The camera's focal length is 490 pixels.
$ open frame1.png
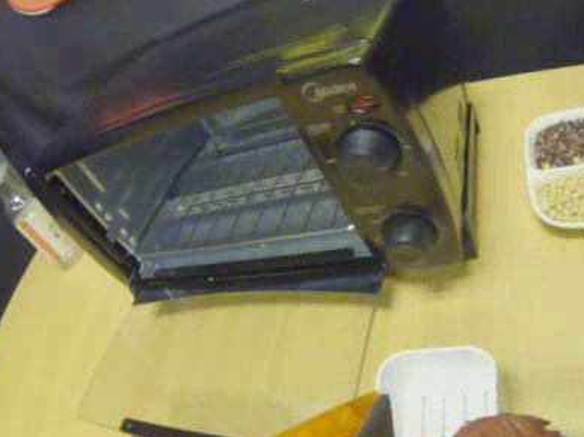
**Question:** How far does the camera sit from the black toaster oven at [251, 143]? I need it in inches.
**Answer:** 21.7 inches

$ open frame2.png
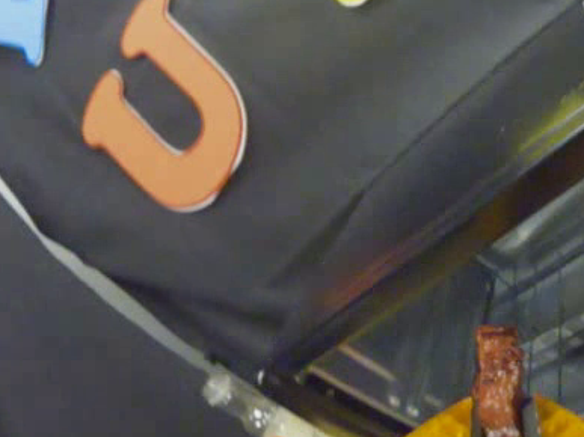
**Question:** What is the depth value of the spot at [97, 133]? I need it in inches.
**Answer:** 30.2 inches

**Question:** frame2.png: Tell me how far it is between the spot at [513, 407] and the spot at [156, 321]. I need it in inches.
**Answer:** 36.1 inches

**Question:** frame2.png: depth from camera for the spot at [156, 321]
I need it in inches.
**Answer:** 37.3 inches

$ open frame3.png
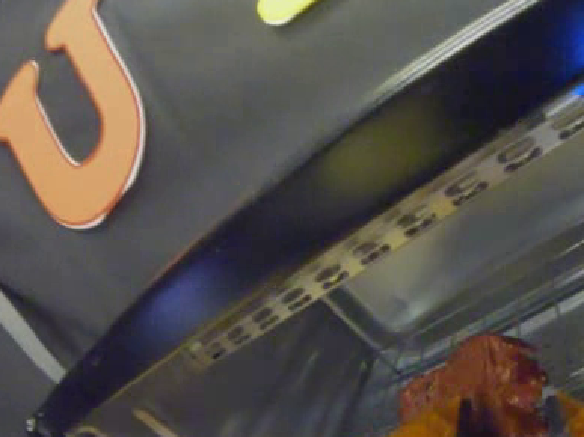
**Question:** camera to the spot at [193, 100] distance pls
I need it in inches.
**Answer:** 20.7 inches

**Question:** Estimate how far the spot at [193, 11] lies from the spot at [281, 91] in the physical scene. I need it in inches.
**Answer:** 6.5 inches

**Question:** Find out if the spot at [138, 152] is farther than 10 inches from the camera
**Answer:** yes

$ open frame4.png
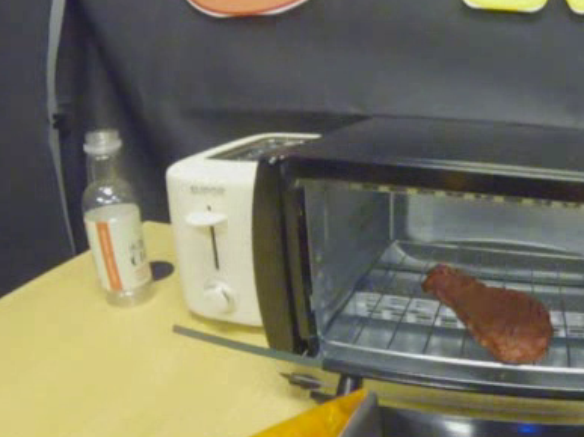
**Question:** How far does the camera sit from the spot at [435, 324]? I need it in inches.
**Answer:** 13.5 inches

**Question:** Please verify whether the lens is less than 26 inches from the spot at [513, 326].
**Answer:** yes

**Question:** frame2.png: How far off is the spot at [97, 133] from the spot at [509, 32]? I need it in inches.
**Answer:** 25.8 inches

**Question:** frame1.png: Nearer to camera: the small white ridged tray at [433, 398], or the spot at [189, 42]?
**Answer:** the small white ridged tray at [433, 398]

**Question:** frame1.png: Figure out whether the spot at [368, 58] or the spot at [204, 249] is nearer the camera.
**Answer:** the spot at [368, 58]

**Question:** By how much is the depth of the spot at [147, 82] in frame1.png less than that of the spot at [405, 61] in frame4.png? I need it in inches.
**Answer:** 8.1 inches

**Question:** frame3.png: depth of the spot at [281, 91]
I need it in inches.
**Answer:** 19.0 inches

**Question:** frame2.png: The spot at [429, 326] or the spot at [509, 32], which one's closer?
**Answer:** the spot at [429, 326]

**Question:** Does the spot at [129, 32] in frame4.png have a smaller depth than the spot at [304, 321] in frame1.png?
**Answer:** no

